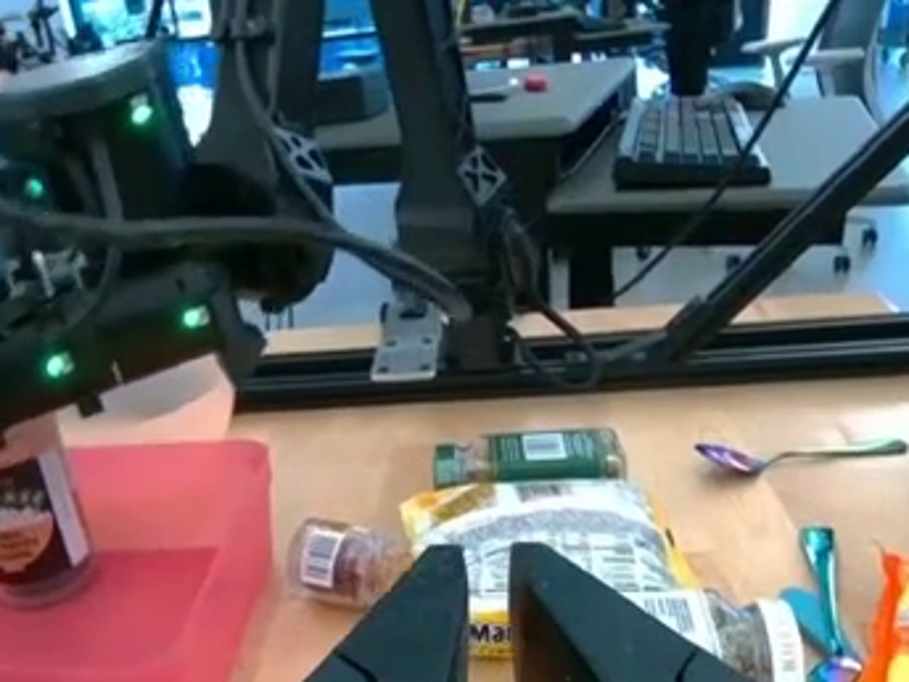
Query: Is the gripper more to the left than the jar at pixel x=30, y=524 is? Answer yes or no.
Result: No
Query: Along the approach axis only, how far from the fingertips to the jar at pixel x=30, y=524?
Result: 30.6 centimeters
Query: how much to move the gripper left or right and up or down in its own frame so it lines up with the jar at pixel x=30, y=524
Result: 20.5 centimeters left; 14.9 centimeters down
